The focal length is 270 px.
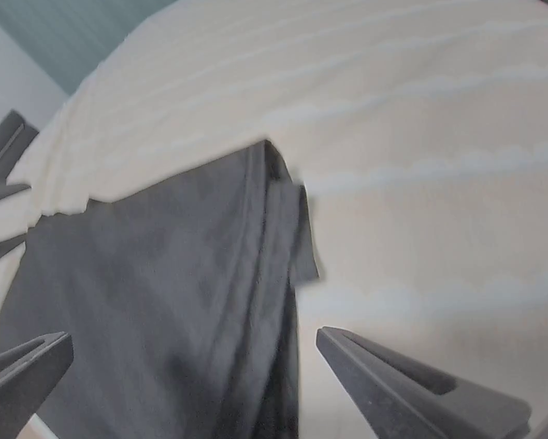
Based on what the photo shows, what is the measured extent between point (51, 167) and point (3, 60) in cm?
205.9

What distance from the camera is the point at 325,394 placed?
0.392 feet

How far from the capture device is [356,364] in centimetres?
8.1

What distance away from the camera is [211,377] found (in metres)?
0.124

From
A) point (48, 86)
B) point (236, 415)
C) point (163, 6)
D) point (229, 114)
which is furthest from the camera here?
point (48, 86)

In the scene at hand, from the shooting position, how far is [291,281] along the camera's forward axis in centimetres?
15.0

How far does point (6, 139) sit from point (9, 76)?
52.2 cm

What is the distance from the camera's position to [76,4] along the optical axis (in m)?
1.089

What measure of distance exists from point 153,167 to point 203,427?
0.243 metres

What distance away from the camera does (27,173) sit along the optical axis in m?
0.454

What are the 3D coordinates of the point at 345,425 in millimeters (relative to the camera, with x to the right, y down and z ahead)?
(38, 92, 109)

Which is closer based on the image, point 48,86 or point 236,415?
point 236,415

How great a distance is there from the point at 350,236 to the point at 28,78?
2562mm

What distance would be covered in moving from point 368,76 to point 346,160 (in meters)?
0.097

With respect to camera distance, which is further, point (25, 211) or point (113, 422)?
point (25, 211)

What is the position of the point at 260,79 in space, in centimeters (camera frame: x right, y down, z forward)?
(-0.9, -15.5, 28.2)

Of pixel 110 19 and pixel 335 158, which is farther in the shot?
pixel 110 19

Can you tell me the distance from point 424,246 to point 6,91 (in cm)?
250.8

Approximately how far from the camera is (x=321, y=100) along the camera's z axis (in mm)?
228

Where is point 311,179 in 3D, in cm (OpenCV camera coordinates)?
(2.6, -2.7, 19.0)

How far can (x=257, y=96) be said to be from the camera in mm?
264

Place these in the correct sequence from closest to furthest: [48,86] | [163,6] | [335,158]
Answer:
[335,158]
[163,6]
[48,86]

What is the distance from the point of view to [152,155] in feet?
0.916
